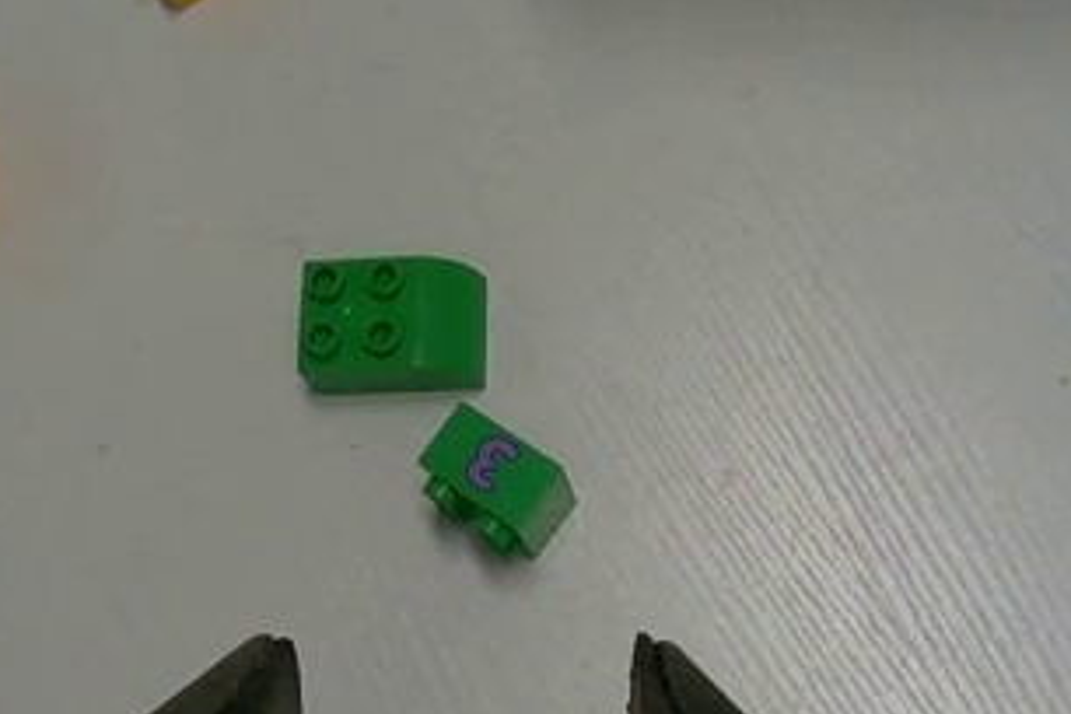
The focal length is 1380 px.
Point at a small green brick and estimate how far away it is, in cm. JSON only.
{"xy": [390, 323], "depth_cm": 35.6}
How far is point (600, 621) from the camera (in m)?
0.35
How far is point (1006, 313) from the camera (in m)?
0.36
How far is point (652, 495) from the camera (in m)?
0.36
